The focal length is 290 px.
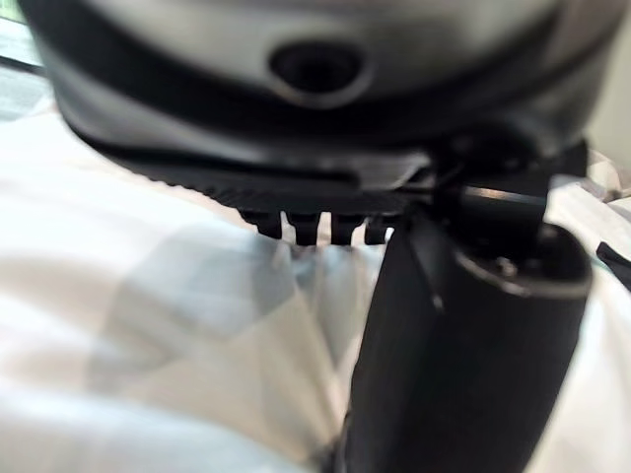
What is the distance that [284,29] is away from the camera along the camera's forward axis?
39 mm

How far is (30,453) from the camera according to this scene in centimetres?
8.4

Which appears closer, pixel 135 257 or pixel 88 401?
pixel 88 401

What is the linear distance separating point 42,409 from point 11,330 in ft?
0.119

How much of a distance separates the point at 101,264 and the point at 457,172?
0.149 m

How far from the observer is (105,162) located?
183 mm

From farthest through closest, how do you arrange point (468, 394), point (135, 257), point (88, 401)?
1. point (135, 257)
2. point (88, 401)
3. point (468, 394)

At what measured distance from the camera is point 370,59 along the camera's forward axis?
0.139ft

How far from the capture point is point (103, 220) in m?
0.149

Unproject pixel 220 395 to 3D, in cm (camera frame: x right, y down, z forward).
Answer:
(-4.0, 5.3, 10.9)

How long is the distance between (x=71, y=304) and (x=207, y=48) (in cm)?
12.6

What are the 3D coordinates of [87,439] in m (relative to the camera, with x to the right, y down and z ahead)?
(-0.075, 0.058, 0.090)

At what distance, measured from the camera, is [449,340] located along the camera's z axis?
0.045 meters

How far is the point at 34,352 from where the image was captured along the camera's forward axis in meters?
0.103

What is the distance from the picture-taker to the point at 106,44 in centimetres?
4.1

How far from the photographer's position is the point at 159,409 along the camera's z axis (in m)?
0.102

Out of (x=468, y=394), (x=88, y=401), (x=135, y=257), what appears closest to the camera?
(x=468, y=394)

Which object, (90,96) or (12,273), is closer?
(90,96)

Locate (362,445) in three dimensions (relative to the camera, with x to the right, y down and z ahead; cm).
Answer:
(0.7, 4.1, 6.2)

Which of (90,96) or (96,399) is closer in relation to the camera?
(90,96)

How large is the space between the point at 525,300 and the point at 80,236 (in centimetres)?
17.5

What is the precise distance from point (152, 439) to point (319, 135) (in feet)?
0.353

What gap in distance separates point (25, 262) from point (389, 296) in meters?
0.157
